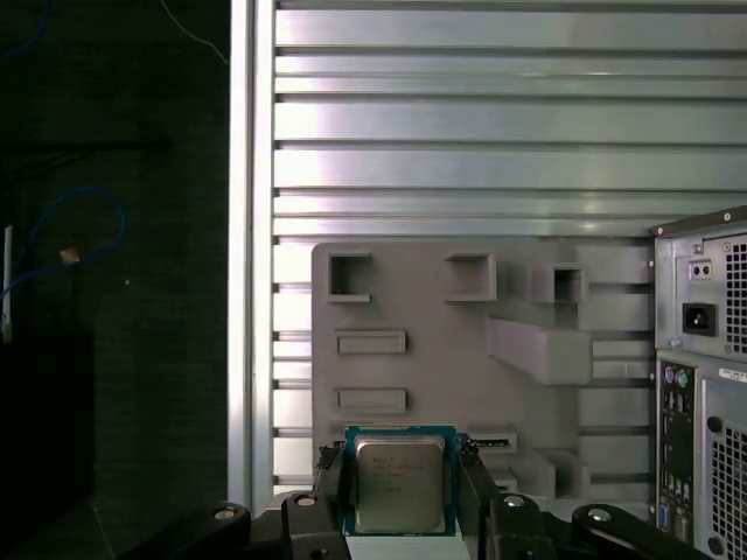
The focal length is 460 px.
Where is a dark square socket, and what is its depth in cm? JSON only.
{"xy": [698, 315], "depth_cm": 34.4}
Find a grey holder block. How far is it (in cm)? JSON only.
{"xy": [553, 355], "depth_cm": 23.8}
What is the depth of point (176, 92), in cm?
123.3
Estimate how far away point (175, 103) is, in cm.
123.3
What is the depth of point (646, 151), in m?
0.388
